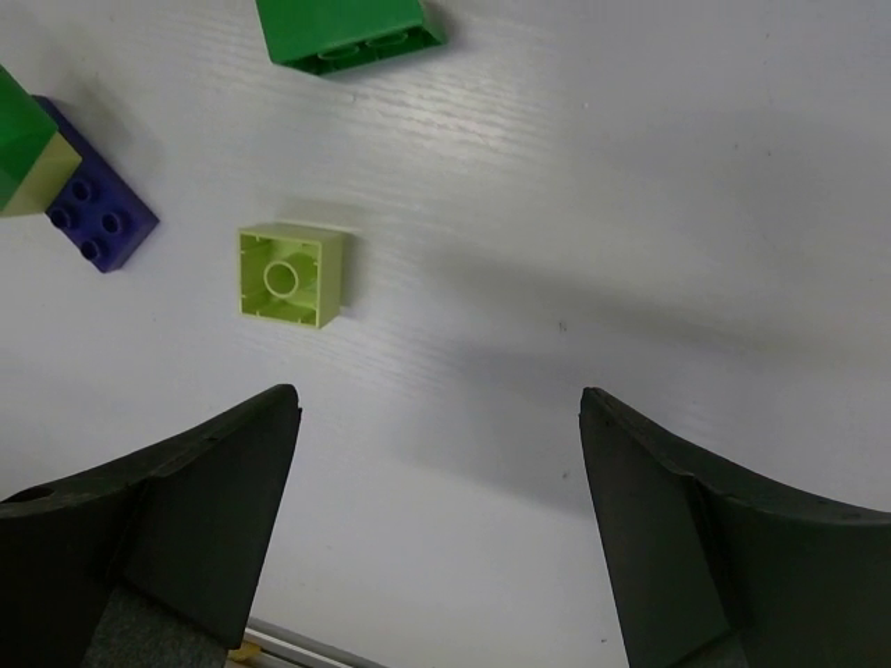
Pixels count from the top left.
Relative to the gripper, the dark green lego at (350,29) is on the left.
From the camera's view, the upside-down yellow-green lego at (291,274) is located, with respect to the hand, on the left.
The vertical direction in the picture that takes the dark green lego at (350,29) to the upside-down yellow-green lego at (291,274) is down.
